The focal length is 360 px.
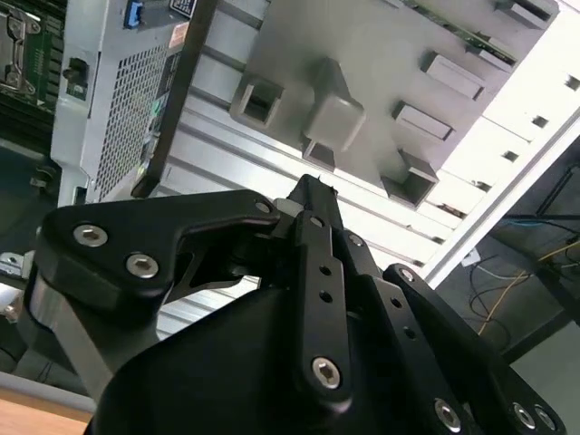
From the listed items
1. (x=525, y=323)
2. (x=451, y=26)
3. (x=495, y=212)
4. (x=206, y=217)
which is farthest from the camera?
(x=525, y=323)

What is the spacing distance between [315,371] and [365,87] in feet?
1.01

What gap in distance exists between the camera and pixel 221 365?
2.57 inches

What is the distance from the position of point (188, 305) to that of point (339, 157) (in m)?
0.29

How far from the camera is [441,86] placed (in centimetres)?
32.3

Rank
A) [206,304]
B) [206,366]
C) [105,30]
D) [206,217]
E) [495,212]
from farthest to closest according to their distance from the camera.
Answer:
[206,304] > [495,212] > [105,30] > [206,217] > [206,366]

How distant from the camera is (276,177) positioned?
389 mm

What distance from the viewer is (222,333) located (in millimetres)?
72

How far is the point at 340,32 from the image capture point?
305 millimetres

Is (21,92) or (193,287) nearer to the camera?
(193,287)

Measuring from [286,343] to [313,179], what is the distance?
0.10 m

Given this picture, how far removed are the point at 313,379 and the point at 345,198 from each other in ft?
1.13

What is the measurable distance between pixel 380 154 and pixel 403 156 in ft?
0.08

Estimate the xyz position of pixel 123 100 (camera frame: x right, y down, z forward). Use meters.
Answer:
(-0.104, -0.073, 0.225)

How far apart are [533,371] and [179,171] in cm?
186.1

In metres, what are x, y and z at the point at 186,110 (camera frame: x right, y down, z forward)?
(-0.101, -0.103, 0.353)

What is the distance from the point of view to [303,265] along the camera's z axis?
0.310 feet

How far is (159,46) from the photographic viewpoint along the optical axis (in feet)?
0.82

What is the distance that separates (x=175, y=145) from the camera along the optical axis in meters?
0.37

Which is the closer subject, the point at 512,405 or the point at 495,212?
the point at 512,405

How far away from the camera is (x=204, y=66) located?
0.33 m

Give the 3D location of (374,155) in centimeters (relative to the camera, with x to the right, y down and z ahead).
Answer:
(8.7, -6.0, 36.3)
